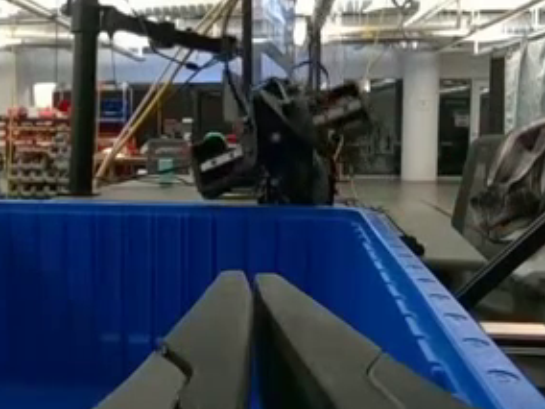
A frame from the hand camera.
In terms of distance to the camera, between the surface at <250, 310> and the surface at <206, 406> the larger belongs to the surface at <250, 310>.
The surface at <294, 396> and the surface at <379, 402> are 0.7in apart.
From the viewpoint of this photo, the surface at <346, 383> is 2.7in away.
